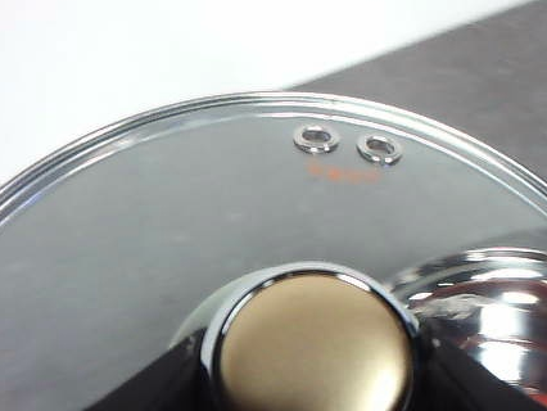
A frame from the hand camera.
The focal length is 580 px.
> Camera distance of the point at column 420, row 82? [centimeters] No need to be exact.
77 centimeters
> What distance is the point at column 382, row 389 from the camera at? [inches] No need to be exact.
4 inches
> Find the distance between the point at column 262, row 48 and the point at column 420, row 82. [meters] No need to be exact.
0.21 meters
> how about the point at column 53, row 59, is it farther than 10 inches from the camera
Yes
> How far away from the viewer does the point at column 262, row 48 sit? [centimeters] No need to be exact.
76 centimeters
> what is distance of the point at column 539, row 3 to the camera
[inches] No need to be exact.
33 inches
